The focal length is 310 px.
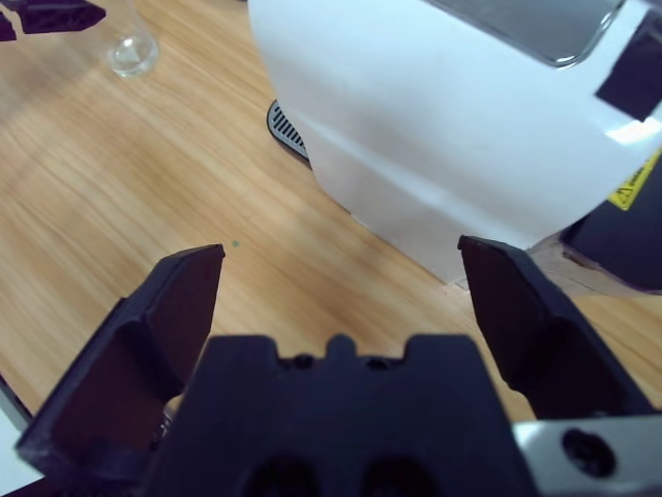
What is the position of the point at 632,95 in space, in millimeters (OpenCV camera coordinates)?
(101, -58, 102)

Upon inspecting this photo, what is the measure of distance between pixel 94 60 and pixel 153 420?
1.700 feet

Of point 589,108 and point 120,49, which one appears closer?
point 589,108

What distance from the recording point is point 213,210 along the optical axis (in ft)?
1.119

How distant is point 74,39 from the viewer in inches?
15.95

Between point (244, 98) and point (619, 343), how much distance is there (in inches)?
18.61

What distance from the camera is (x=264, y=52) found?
17.6 centimetres

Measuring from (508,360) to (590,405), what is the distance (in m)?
0.025

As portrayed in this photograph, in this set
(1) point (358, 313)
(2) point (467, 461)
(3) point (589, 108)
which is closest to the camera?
(2) point (467, 461)

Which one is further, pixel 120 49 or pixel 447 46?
pixel 120 49

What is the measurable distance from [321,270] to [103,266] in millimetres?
242

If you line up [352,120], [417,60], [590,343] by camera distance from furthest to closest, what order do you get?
[352,120]
[417,60]
[590,343]

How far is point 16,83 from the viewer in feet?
1.314

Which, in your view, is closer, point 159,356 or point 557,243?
point 159,356

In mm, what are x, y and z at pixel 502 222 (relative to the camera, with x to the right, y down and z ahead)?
(84, -21, 159)

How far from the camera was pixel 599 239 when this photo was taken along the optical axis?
14.3 centimetres

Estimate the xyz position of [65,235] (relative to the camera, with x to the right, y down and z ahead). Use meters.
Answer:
(-0.315, -0.031, 0.348)

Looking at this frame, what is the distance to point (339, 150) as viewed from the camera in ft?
0.705

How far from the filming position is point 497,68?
11.5 centimetres

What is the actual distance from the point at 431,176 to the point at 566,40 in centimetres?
7.5

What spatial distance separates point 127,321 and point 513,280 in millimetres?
103

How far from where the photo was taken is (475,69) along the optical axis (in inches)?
4.68

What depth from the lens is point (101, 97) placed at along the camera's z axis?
38.2cm
